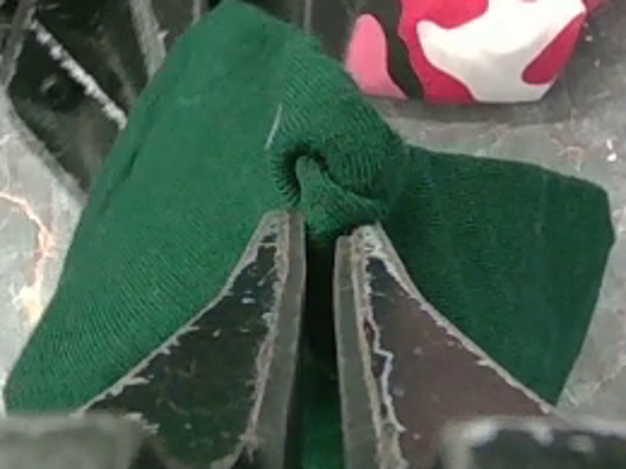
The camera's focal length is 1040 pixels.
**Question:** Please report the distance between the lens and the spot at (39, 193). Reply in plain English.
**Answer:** It's about 45.3 centimeters away.

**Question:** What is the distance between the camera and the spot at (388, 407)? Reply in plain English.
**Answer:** About 8.2 centimeters from the camera.

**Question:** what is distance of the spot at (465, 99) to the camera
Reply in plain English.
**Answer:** Approximately 43.1 centimeters.

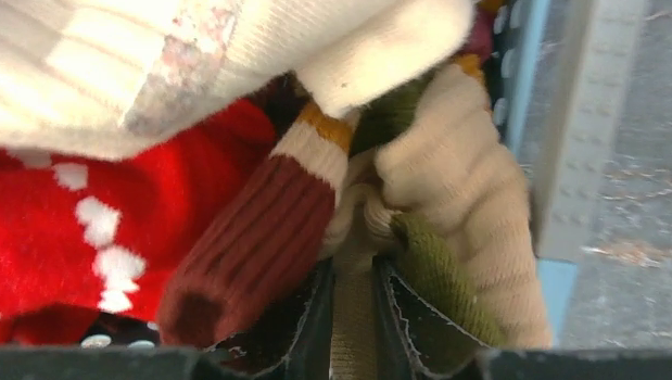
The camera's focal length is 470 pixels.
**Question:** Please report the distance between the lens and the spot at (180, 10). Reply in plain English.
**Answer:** It's about 6.9 centimeters away.

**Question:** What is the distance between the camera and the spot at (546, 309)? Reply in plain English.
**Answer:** About 10.8 centimeters from the camera.

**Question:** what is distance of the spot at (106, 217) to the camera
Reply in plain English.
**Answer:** Approximately 9.0 centimeters.

